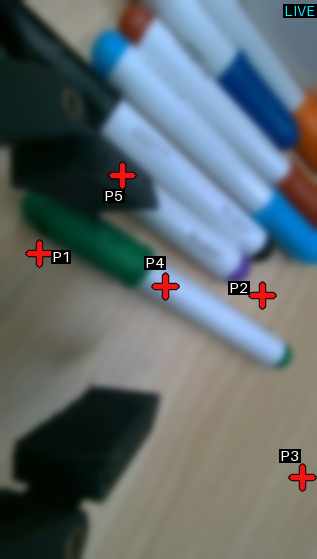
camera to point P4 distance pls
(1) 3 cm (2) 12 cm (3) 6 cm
(2)
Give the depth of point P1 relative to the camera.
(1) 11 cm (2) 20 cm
(1)
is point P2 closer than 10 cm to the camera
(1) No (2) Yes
(1)
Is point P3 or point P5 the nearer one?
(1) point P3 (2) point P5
(2)
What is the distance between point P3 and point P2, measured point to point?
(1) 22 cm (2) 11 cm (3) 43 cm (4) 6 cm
(2)
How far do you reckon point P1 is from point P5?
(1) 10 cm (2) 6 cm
(2)
